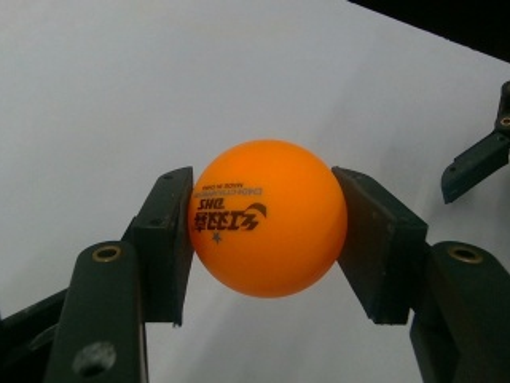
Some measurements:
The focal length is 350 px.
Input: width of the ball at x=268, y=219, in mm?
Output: Just about 41 millimetres.
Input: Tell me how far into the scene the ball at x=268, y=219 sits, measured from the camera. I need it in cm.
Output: I'd say 8.2 centimetres.
